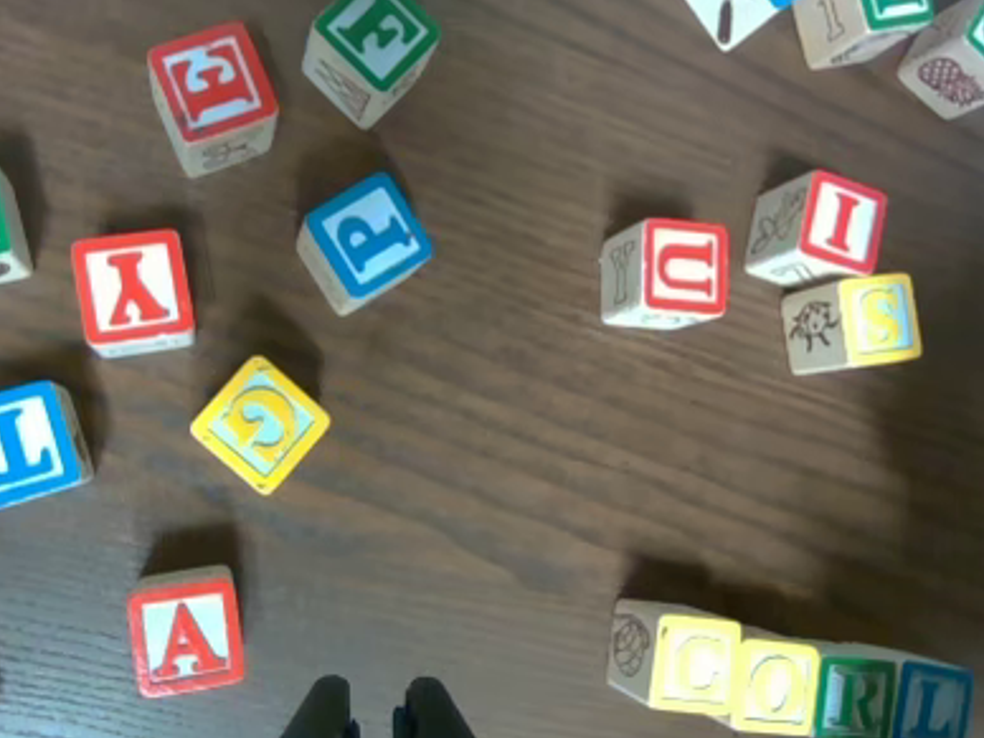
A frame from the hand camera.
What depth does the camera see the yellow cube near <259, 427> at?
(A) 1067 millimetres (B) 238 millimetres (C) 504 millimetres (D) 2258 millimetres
B
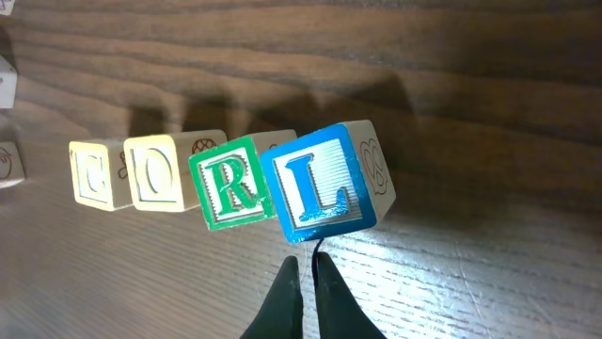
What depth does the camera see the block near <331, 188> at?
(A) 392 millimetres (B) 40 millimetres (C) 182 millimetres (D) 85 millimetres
D
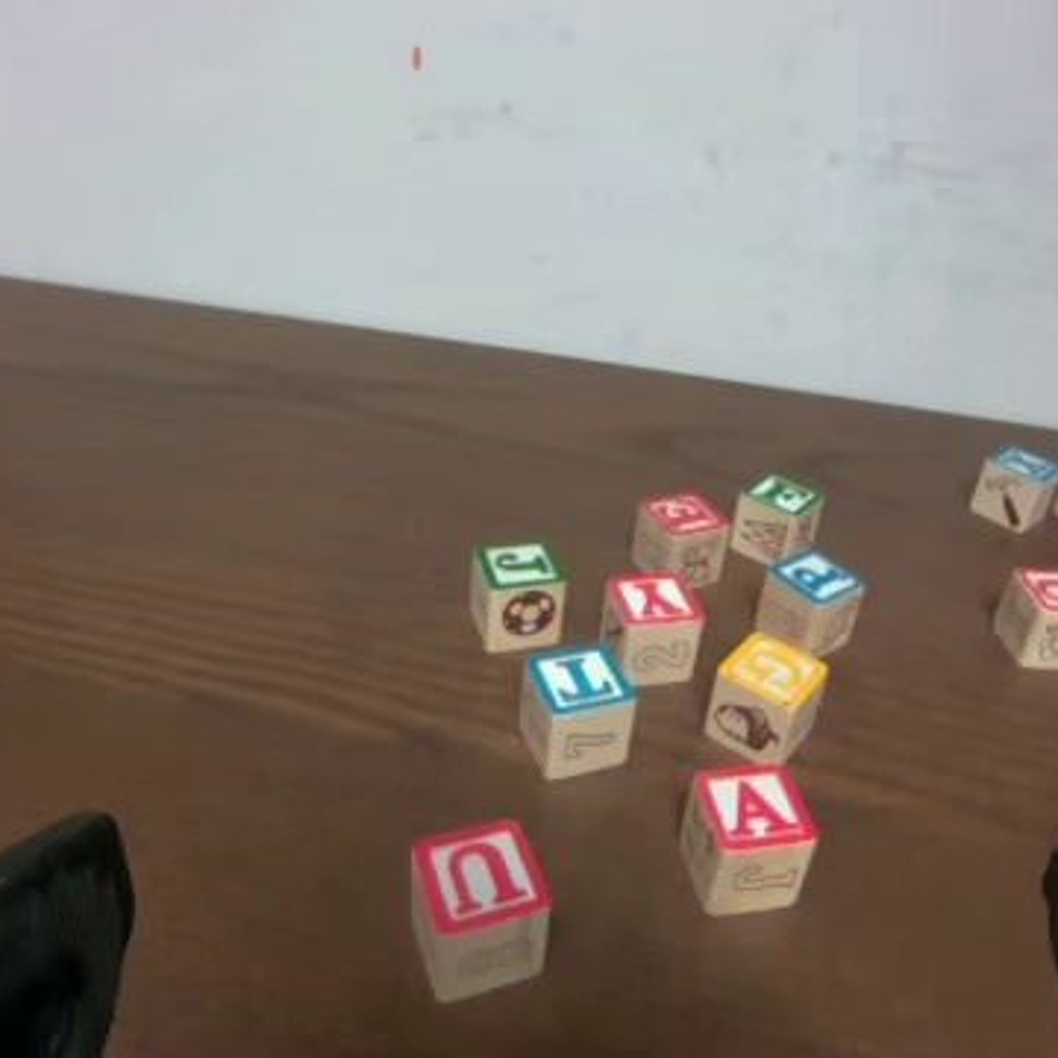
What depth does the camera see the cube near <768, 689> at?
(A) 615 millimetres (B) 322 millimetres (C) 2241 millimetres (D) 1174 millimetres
B
